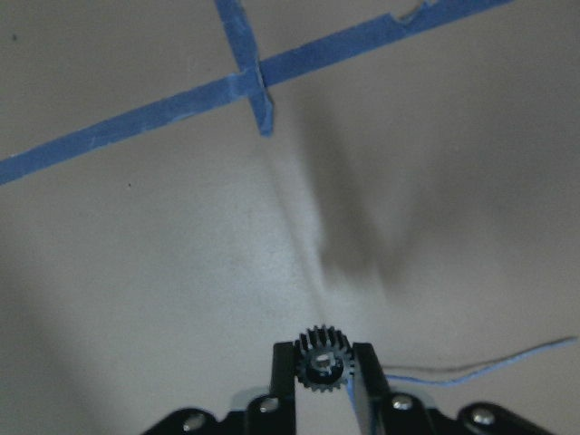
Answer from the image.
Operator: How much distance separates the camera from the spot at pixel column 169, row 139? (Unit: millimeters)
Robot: 178 millimeters
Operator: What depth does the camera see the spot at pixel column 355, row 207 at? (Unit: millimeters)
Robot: 174 millimeters
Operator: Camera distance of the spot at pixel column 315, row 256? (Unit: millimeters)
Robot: 185 millimeters
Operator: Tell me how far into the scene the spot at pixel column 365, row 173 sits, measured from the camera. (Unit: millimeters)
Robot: 169 millimeters
